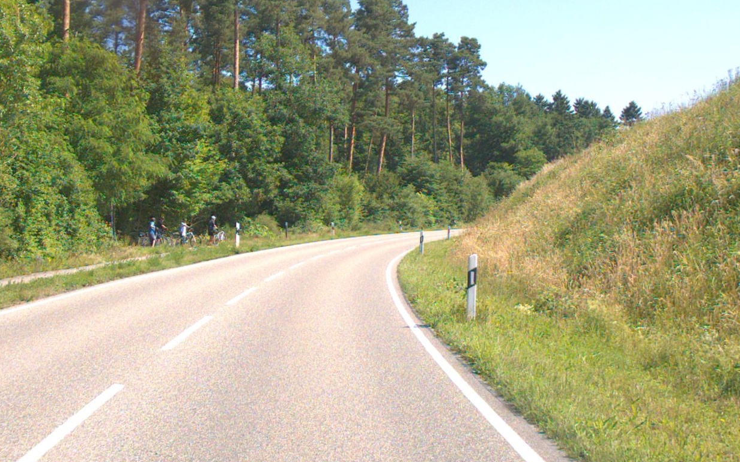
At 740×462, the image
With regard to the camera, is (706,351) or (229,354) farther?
(229,354)

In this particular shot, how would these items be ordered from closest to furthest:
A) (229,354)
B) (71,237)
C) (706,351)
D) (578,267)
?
1. (706,351)
2. (229,354)
3. (578,267)
4. (71,237)

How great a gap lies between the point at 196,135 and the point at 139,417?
5094cm

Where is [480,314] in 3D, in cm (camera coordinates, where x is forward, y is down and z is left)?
(1422, 115, -158)

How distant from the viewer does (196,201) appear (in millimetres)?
60916

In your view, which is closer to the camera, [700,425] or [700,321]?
[700,425]

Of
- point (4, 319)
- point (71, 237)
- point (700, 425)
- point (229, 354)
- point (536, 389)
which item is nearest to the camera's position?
point (700, 425)

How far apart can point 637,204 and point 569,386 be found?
11.5 m

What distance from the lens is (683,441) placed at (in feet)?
21.6

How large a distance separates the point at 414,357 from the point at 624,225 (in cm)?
849

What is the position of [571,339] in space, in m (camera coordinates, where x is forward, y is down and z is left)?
(11.78, 1.23, -2.39)

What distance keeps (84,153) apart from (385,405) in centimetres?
3334

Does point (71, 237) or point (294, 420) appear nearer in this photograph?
point (294, 420)

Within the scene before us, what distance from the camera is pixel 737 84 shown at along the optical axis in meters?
23.8

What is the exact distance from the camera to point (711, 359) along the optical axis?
928 centimetres

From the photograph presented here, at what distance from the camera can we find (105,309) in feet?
49.0

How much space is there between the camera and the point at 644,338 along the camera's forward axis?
36.3 feet

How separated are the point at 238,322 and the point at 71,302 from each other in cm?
404

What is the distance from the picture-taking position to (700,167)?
16204 mm

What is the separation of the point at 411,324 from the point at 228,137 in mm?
54550

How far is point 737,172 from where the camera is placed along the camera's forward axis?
620 inches

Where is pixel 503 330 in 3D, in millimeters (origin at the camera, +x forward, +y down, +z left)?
(12539, 1202, -1689)

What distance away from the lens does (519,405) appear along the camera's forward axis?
8.22 m
